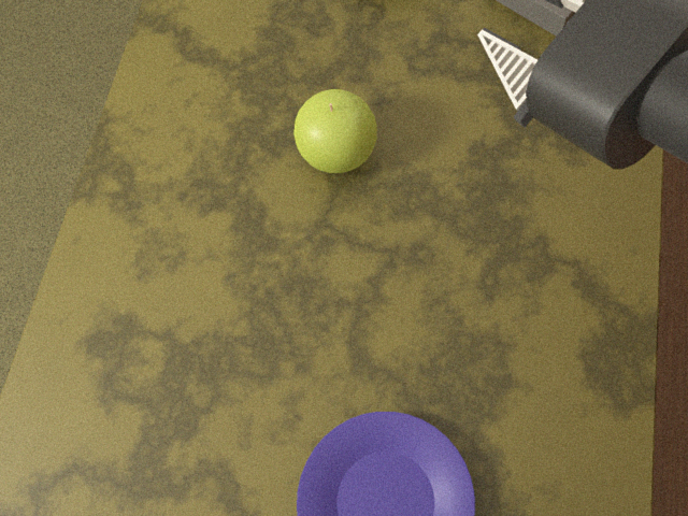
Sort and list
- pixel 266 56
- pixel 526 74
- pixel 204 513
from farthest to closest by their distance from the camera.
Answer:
pixel 266 56
pixel 204 513
pixel 526 74

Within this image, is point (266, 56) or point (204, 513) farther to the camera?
point (266, 56)

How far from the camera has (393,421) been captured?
0.64 m

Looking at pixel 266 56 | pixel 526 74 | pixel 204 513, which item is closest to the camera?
pixel 526 74

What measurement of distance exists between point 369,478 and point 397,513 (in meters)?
0.04

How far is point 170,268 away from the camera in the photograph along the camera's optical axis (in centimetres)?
73.3

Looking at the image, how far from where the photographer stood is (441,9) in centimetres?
82.4

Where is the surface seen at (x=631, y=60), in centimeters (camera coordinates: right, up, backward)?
(14.2, 9.7, -34.9)

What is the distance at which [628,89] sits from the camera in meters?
0.34

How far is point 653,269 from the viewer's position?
688 mm

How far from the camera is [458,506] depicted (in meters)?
0.61

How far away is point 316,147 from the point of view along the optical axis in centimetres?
69.9

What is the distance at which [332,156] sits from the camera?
2.299 feet

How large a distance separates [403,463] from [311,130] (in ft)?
1.06

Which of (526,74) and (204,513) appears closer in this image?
(526,74)

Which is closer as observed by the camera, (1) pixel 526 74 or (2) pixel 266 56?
(1) pixel 526 74

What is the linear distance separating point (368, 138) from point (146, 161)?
249 millimetres

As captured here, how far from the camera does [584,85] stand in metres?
0.36

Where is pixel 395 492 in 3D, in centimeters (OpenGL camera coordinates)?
(4.5, -20.7, -63.0)

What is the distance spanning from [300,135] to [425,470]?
0.34 metres

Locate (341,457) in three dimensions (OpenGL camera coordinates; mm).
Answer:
(-2, -178, -640)

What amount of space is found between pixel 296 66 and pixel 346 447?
1.397 feet

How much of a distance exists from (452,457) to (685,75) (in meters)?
0.40
